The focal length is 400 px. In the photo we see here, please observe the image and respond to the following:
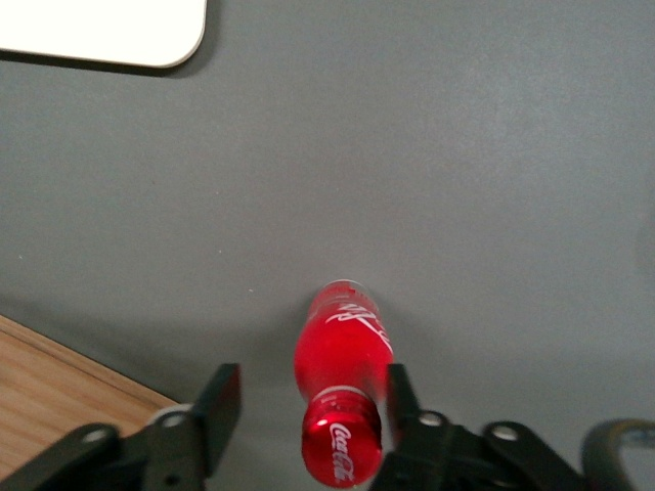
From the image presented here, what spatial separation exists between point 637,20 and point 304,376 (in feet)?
1.145

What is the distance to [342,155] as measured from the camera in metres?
0.302

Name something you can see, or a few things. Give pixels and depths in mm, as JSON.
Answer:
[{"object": "coke bottle", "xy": [344, 393], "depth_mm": 142}]

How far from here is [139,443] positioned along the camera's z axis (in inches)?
3.81

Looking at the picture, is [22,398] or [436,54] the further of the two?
[436,54]

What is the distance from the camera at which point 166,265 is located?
310 millimetres

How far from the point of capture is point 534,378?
1.038 feet

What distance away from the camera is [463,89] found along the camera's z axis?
11.68 inches

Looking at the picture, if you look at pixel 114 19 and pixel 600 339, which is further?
pixel 600 339

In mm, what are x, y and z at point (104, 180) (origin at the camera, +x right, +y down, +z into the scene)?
(-177, -51, 304)

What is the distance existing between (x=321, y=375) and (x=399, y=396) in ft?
0.170

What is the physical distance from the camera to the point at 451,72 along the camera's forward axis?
0.970ft

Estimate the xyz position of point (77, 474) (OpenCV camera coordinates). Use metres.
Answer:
(-0.058, 0.052, 0.089)

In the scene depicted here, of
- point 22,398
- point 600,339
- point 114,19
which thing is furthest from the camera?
point 600,339

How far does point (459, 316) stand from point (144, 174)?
27.0cm

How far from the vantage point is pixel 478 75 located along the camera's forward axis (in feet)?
0.971

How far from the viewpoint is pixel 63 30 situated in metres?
0.292

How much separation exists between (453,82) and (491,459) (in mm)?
273
